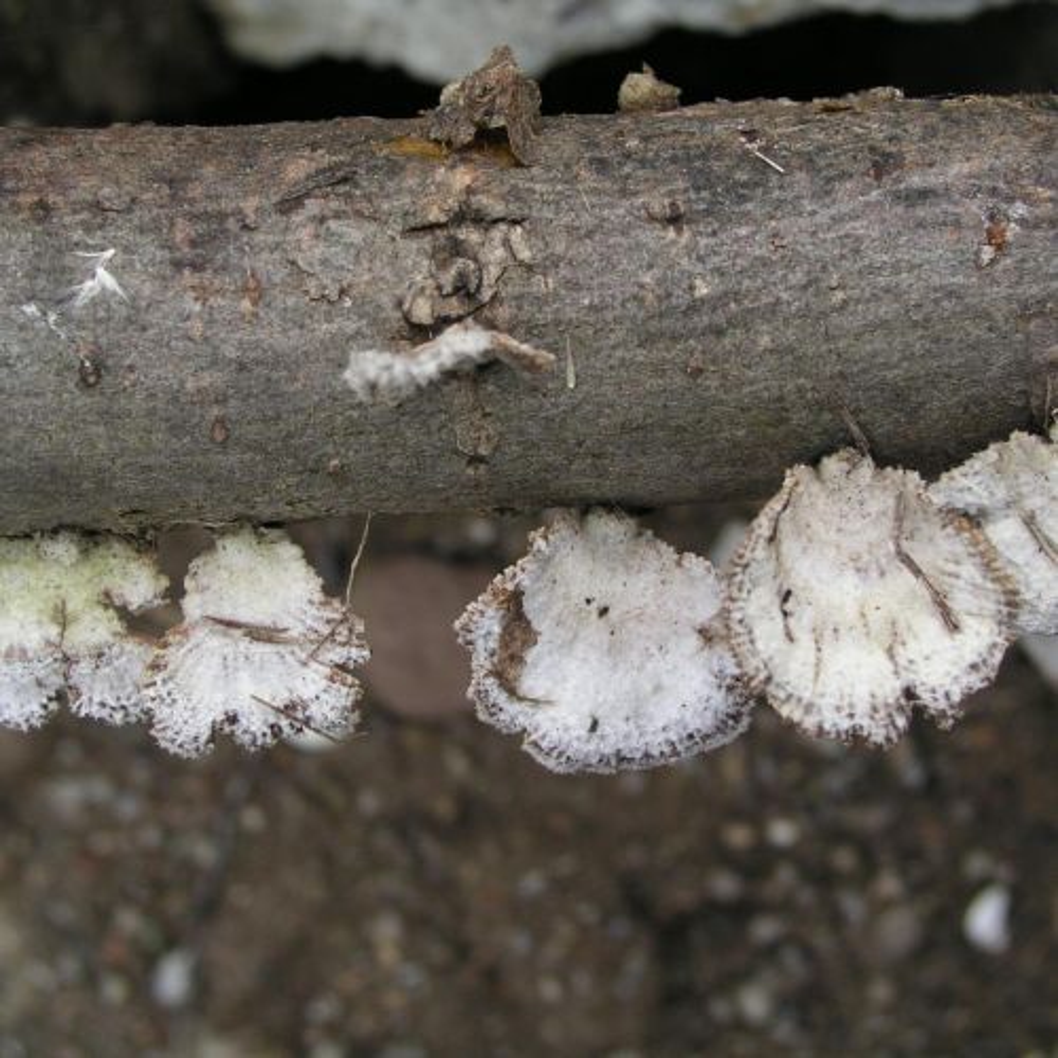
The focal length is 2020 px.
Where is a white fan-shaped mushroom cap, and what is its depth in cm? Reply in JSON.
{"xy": [604, 650], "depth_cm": 14.7}
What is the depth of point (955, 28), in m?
0.191
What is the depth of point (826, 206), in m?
0.135
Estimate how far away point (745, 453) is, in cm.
14.1
